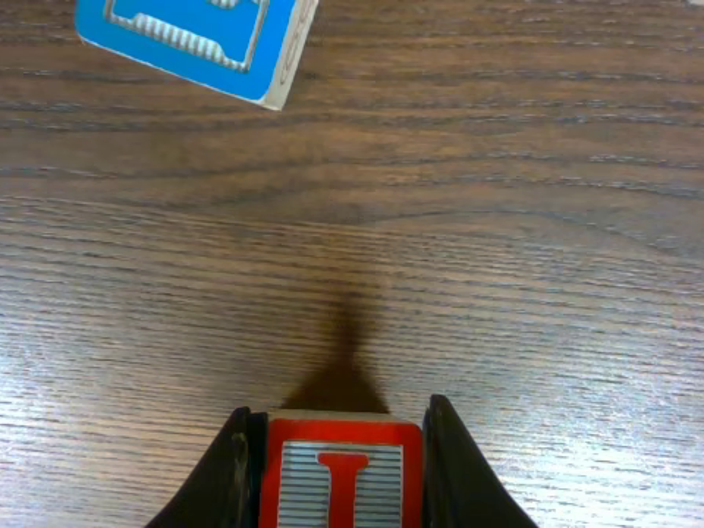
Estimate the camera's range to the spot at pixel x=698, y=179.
Roughly 10.8 cm.
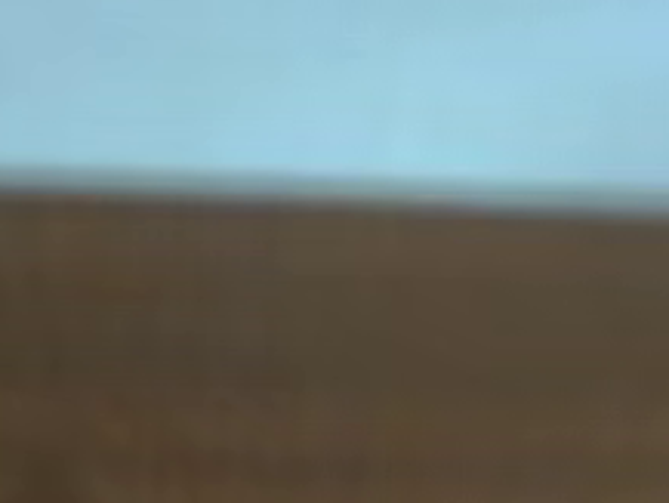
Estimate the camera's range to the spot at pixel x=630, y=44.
Roughly 33.6 cm.
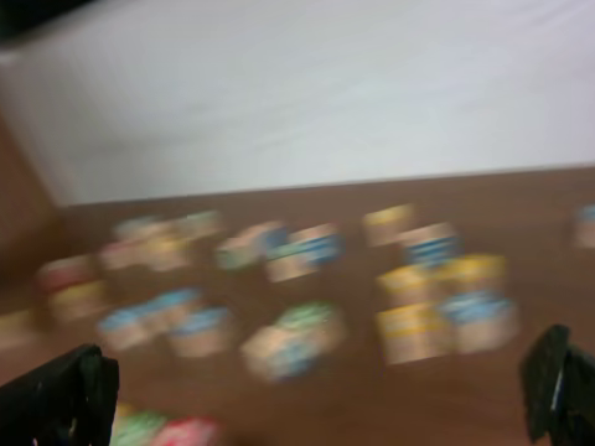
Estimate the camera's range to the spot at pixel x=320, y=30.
Roughly 57.7 cm.
